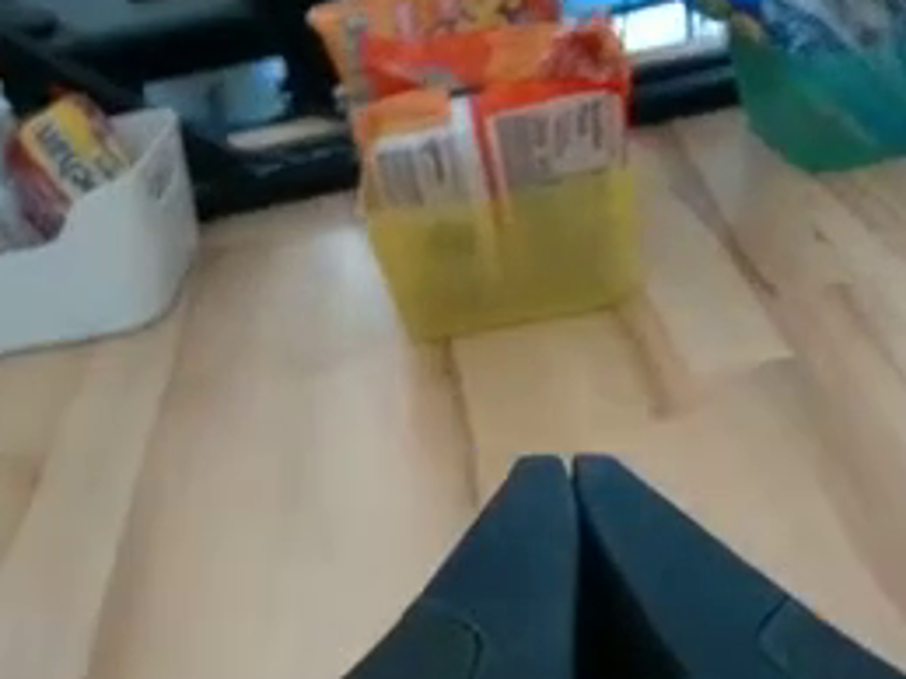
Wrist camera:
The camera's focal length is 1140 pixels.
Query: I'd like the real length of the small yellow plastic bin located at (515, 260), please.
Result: 11.3 cm
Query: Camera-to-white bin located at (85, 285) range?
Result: 58.0 cm
